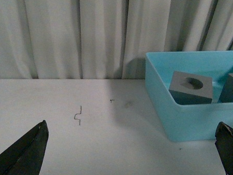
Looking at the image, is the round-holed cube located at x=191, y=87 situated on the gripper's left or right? right
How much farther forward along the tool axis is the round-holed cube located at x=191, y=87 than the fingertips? 32.7 centimeters
